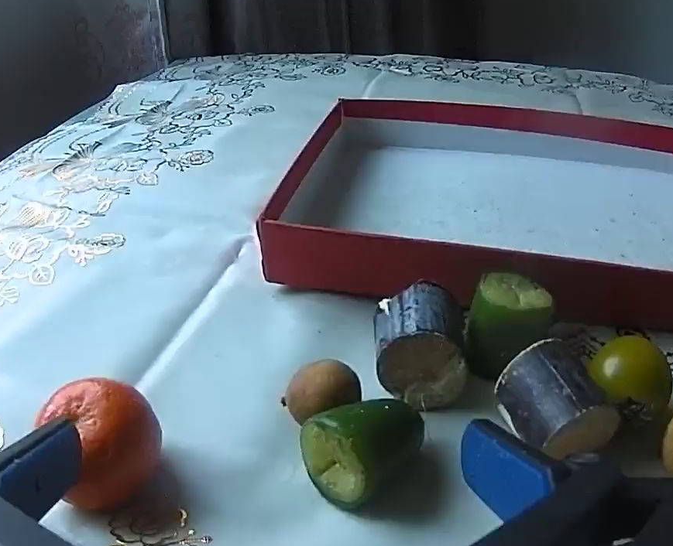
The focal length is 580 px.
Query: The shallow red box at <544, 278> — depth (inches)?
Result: 9.2 in
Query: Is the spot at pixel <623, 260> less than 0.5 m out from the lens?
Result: Yes
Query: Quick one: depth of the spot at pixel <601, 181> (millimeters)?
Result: 358 mm
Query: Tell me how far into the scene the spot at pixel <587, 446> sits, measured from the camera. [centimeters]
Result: 17.4 cm
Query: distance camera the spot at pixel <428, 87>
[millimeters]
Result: 534 mm
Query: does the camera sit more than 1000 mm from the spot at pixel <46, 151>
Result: No
